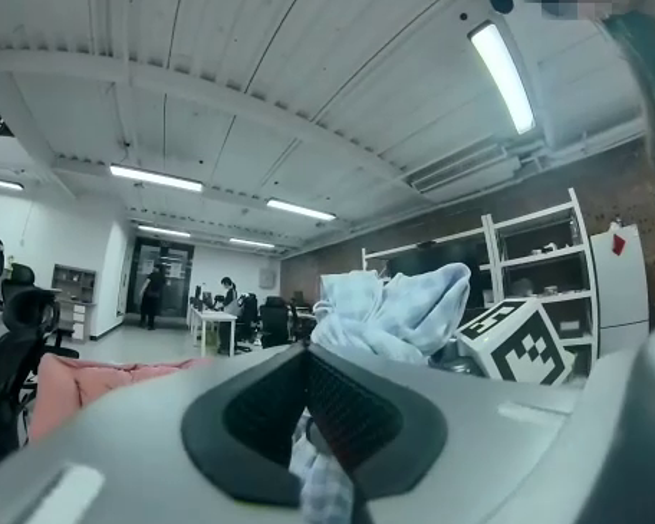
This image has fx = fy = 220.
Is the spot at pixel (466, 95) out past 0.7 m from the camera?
Yes.
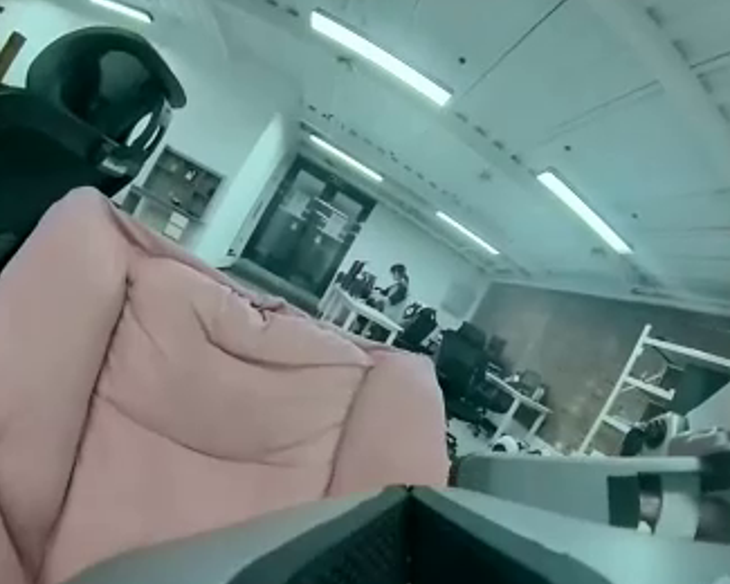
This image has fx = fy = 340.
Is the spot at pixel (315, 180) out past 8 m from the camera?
No.
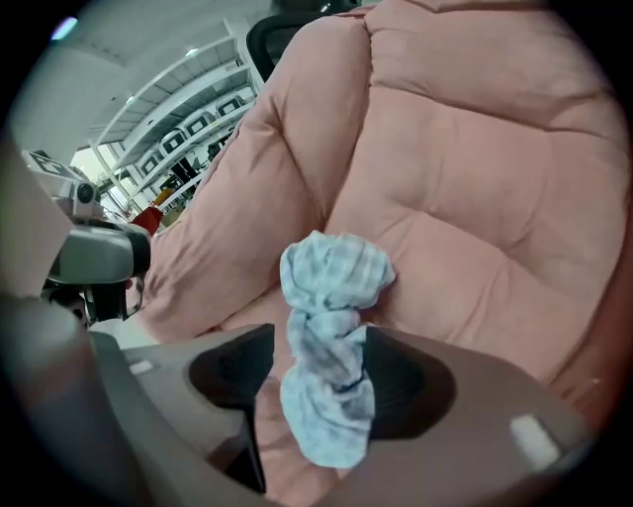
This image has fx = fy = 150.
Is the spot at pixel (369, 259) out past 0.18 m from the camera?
No.
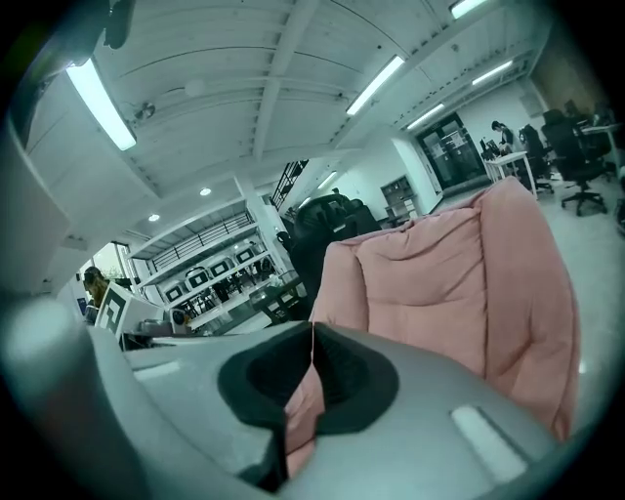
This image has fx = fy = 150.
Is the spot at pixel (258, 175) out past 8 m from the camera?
No.
